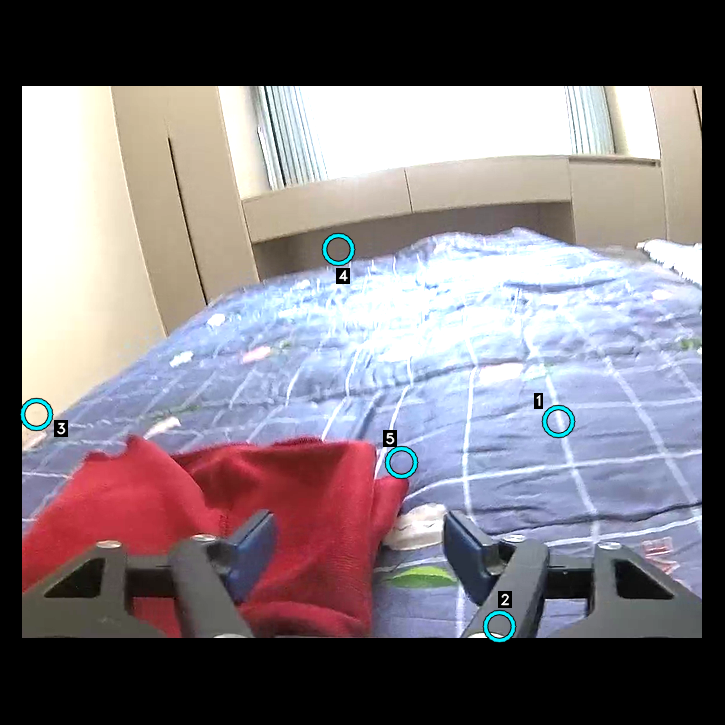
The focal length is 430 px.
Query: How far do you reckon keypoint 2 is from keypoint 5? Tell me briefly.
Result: Going straight from keypoint 2 to keypoint 5 covers 0.245m.
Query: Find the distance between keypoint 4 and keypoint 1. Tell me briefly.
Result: Keypoint 1 lies at a distance from keypoint 4 of about 1.802m.
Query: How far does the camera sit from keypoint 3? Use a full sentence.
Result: From where the picture was taken, keypoint 3 is about 1.153m away.
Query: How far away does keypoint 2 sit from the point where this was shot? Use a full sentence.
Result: The distance between the camera and keypoint 2 comes out to 0.057m.
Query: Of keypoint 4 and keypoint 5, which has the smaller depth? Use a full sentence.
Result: Of keypoint 5 and keypoint 4, the one nearer the lens is keypoint 5.
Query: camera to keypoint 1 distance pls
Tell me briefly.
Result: Measured from the camera, keypoint 1 is 0.290m away.
